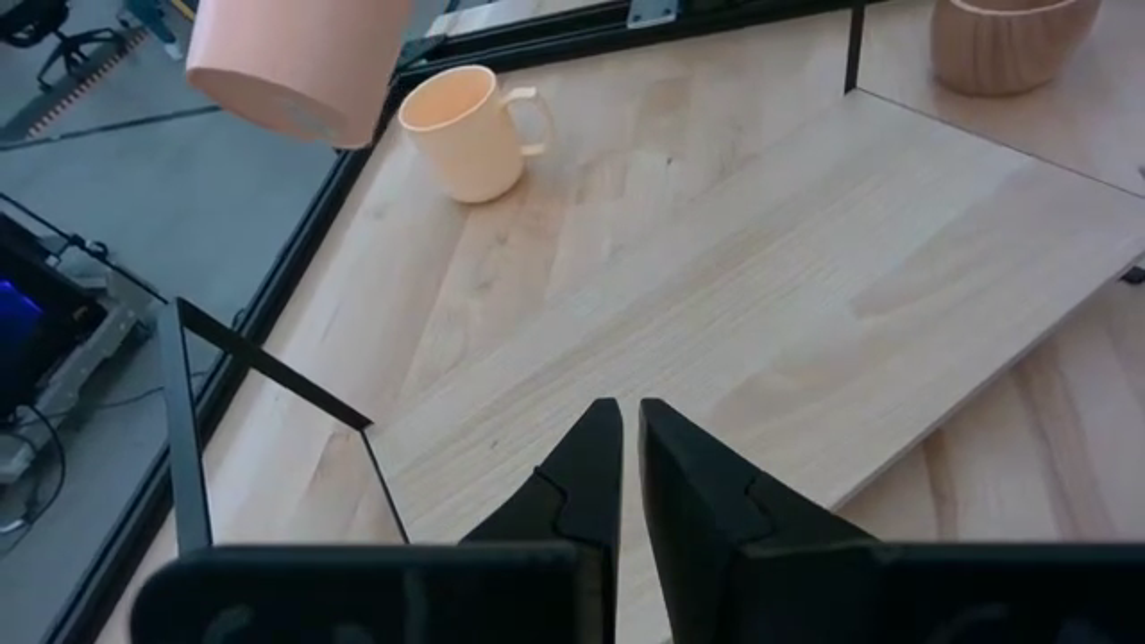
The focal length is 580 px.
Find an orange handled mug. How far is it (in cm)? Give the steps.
Location: (469, 129)
Opposite edges: (445, 71), (518, 180)
Span in the image = sqrt((518 - 445)^2 + (180 - 71)^2) = 131 px
Actual span ≈ 10.8 cm
Distance from the camera = focal length * actual span / span in the image = 580 * 10.8 / 131 = 47.8 cm
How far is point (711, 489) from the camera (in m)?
0.070
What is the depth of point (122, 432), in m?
1.755
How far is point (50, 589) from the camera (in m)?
1.466
